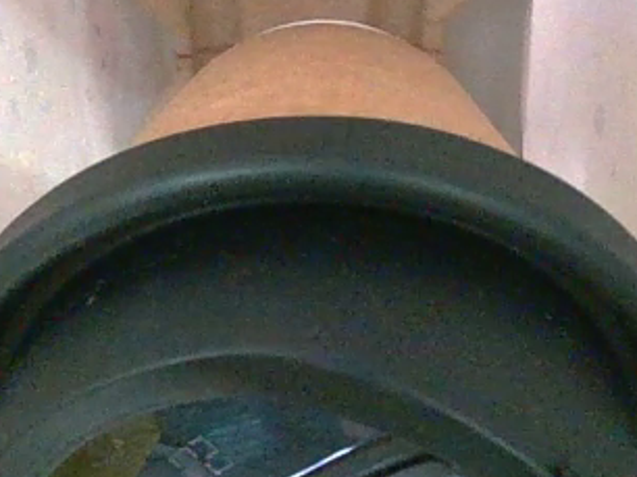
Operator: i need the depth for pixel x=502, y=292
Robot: I'd say 8.2 cm.
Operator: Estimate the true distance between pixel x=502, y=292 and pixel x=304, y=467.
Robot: They're about 2.6 cm apart.
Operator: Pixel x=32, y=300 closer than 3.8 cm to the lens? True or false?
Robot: False.
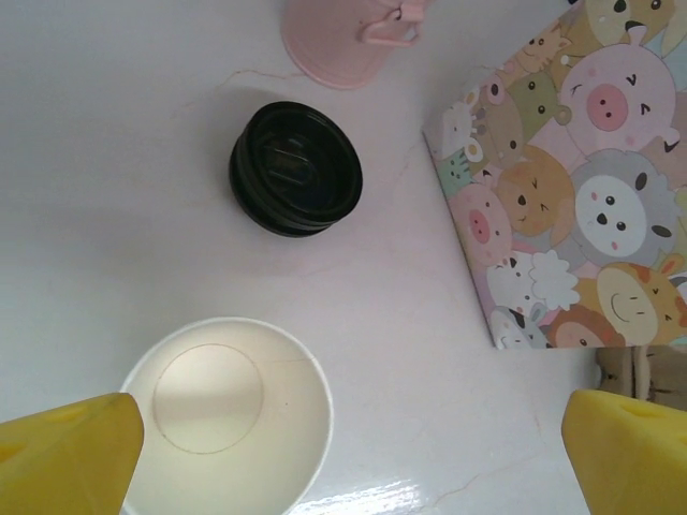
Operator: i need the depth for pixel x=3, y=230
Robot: I'd say 24.6 cm.
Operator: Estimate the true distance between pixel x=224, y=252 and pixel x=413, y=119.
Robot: They're about 21.1 cm apart.
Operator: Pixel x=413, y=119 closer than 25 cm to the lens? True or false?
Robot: False.
